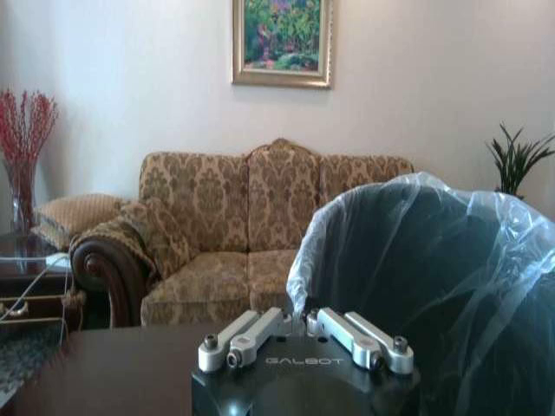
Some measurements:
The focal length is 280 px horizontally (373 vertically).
Input: The surface at (492, 146) — depth? Round it.
Output: About 2.6 m.
Input: What is the depth value of the surface at (333, 146)? Round it.
Output: About 2.4 m.
Input: Depth of the surface at (375, 291) from the viewer? Round it.
Output: About 0.3 m.
